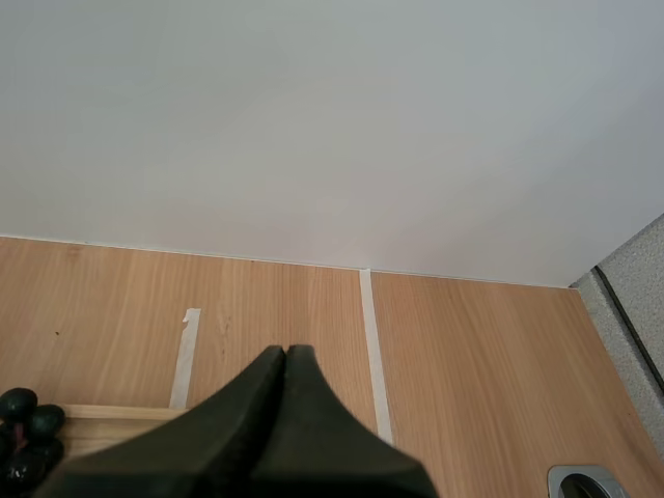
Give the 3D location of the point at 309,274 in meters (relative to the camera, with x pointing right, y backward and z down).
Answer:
(-0.025, -0.408, 0.022)

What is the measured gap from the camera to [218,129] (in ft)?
0.911

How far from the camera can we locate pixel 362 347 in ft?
1.222

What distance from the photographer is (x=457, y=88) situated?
262 mm

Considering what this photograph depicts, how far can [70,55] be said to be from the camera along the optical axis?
0.760ft

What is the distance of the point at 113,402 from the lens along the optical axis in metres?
0.298

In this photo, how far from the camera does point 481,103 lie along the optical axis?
27.2cm

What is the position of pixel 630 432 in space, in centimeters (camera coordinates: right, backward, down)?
(28.5, -38.3, 17.3)

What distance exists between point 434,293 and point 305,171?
0.204 meters

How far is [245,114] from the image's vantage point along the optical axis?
10.61 inches

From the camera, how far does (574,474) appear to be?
0.343m

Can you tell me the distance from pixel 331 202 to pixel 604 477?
0.339m

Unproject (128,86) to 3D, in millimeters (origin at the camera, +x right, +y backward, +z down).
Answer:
(-129, -249, -104)

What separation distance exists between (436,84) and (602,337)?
1.183 ft

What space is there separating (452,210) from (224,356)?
235 millimetres

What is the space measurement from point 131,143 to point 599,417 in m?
0.476

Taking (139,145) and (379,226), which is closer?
(139,145)

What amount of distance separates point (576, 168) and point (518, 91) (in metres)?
0.104

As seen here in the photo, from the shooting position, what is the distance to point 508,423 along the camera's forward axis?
0.359 metres

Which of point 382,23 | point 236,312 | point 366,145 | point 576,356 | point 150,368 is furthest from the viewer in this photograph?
point 576,356

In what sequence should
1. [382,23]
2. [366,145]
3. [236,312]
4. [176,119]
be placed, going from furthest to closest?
1. [236,312]
2. [366,145]
3. [176,119]
4. [382,23]

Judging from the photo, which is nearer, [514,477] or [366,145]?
[366,145]

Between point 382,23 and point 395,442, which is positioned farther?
point 395,442
